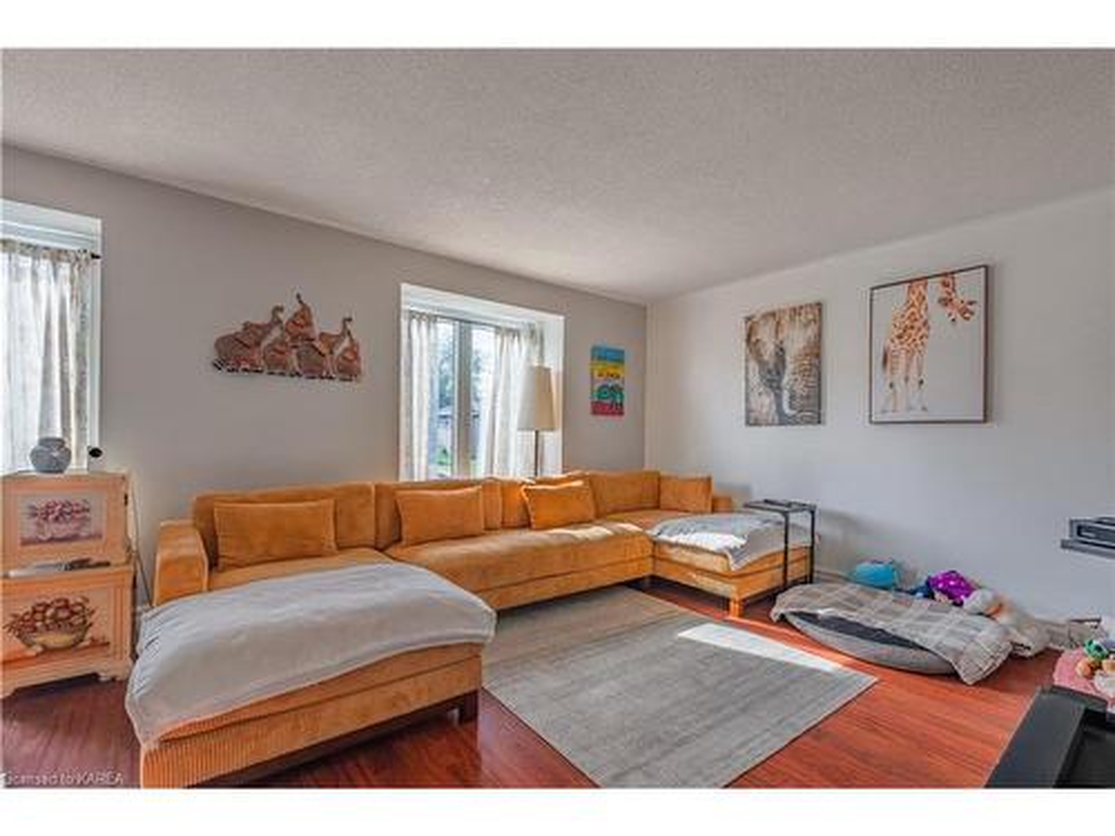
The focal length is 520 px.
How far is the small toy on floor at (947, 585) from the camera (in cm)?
313.9
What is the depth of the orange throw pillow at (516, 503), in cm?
384.0
